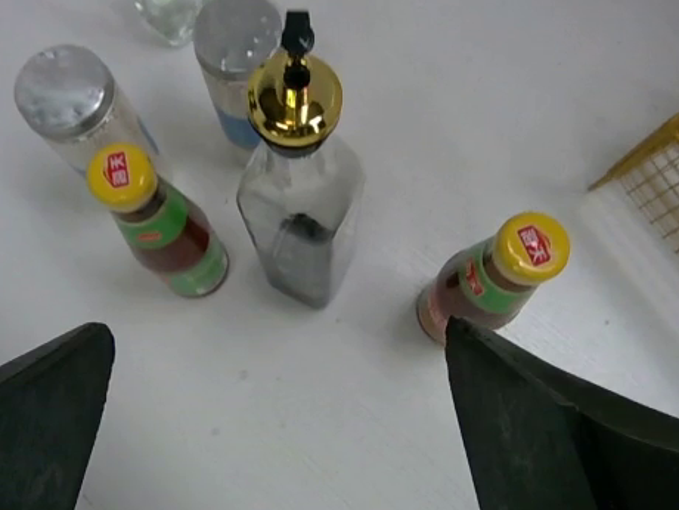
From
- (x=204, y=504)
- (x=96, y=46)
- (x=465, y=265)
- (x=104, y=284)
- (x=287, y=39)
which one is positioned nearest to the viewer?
(x=287, y=39)

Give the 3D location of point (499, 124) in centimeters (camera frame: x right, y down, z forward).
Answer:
(13.3, -10.8, 49.7)

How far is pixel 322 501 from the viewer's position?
416mm

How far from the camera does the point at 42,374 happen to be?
0.345ft

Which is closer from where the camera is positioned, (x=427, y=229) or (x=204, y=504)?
(x=204, y=504)

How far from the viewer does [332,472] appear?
16.59 inches

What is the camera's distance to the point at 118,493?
1.355 ft

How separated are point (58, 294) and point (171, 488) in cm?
17.6

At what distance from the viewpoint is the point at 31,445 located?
100mm

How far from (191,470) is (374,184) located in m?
0.263

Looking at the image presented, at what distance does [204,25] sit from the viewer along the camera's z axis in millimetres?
346

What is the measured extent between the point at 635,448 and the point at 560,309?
0.409 metres

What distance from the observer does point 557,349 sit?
17.67 inches

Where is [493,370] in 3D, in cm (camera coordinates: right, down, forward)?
(3.0, 2.2, 11.5)

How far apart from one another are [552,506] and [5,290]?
470mm

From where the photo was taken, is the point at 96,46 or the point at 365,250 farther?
the point at 96,46

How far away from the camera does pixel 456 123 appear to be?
1.629ft

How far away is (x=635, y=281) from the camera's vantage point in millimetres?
464

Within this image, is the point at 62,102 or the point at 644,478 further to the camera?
the point at 62,102

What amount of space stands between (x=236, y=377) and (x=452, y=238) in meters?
0.200

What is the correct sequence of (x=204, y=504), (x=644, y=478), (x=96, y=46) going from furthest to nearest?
1. (x=96, y=46)
2. (x=204, y=504)
3. (x=644, y=478)

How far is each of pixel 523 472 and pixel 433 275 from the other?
14.33 inches

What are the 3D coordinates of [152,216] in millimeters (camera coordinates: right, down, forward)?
(-100, -20, 305)
